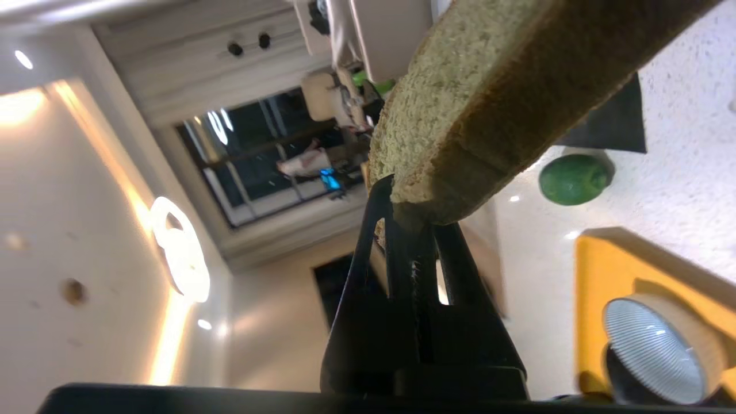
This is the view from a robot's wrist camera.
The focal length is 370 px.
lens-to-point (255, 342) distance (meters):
4.0
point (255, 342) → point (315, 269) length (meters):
1.1
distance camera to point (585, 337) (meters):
0.6
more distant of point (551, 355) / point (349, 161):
point (349, 161)
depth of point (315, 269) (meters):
4.7
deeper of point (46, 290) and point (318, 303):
point (318, 303)
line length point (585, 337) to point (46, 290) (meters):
3.0
